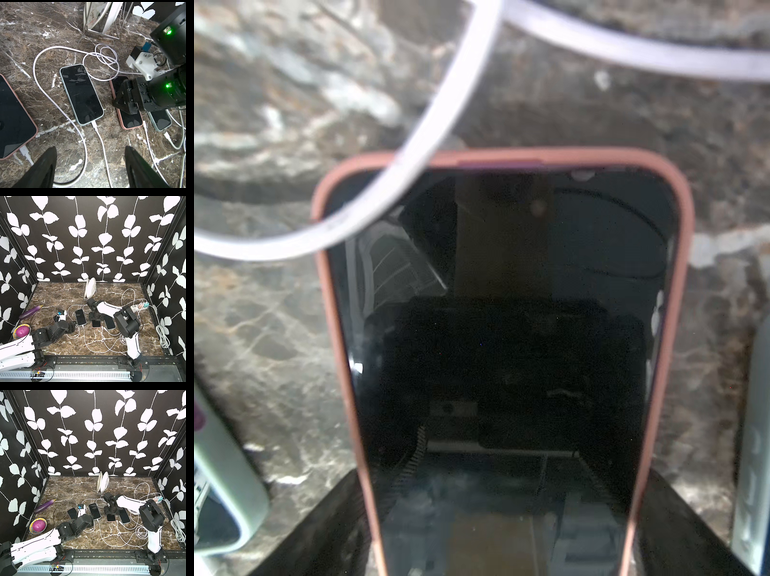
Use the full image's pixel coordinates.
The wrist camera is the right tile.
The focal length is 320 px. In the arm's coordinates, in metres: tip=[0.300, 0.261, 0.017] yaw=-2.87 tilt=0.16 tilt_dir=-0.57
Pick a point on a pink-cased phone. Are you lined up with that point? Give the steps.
Pink-cased phone: pixel (500, 299)
Going straight down, the gripper lands at: (499, 478)
Offset right in the picture ≈ 0.000 m
Offset up in the picture ≈ 0.054 m
Picture right, in the arm's axes = (cos(yaw), sin(yaw)) = (cos(-2.87), sin(-2.87)) = (-0.963, -0.268)
Picture up, in the arm's axes = (-sin(yaw), cos(yaw)) = (0.268, -0.963)
Move = offset right × picture right + offset up × picture up = 0.000 × (-0.963, -0.268) + 0.054 × (0.268, -0.963) = (0.014, -0.052) m
Target = tip + move = (0.300, 0.261) + (0.014, -0.052) = (0.314, 0.209) m
Length of the move = √(0.014² + (-0.052)²) = 0.054 m
Lined up (within 0.02 m)? 0.054 ≥ 0.02, so no
